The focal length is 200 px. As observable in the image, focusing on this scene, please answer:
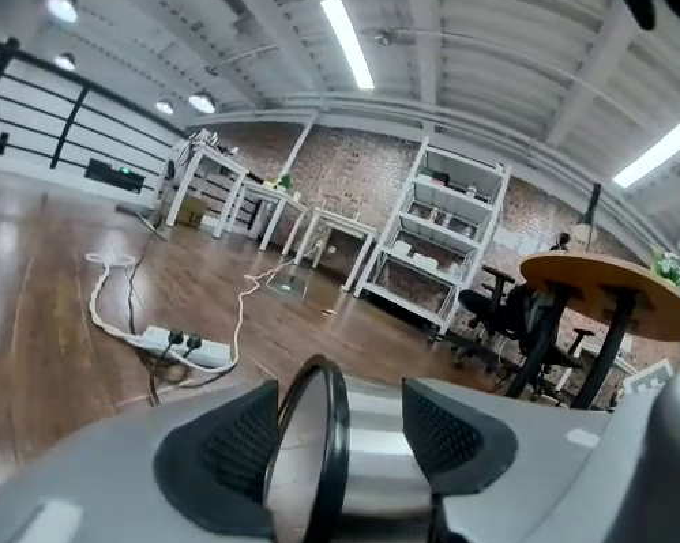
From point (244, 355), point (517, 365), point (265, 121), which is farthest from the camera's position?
point (265, 121)

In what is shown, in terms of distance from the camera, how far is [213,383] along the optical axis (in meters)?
0.338

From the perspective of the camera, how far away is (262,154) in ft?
11.950

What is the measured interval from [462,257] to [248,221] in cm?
331.5

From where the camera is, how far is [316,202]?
3130 millimetres

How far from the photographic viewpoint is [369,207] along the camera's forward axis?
9.321 ft

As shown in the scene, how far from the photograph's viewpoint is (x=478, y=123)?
1.934 m

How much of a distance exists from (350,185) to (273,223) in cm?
132.5

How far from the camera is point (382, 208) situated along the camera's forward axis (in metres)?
2.786

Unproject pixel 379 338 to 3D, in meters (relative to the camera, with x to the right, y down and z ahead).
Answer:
(0.225, 0.379, 1.116)

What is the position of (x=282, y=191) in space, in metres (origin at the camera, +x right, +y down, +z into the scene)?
(-0.742, -1.053, 2.549)

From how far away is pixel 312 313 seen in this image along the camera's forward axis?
1.038 m

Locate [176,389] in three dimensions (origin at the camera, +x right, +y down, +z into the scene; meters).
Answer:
(-0.292, 0.207, 0.274)

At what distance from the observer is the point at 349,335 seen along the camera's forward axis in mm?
964

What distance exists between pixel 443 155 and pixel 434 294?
1.646 m

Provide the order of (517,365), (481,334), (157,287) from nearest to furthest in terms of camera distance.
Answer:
1. (157,287)
2. (481,334)
3. (517,365)

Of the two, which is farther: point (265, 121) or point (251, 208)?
point (265, 121)

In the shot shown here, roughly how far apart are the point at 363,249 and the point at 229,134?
4611mm

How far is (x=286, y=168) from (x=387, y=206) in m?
1.834

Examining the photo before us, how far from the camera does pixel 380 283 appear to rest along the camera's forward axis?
8.786ft

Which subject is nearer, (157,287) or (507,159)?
(157,287)

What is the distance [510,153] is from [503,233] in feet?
4.105

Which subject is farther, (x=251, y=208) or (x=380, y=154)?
(x=251, y=208)
